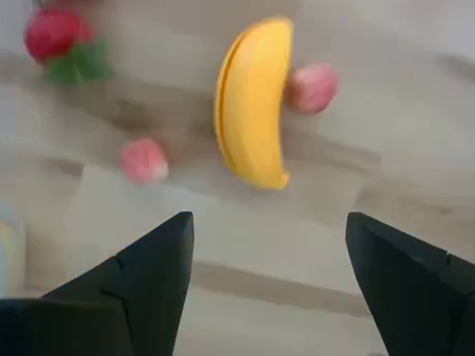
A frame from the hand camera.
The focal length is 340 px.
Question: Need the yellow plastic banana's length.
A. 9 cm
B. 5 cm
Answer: A.

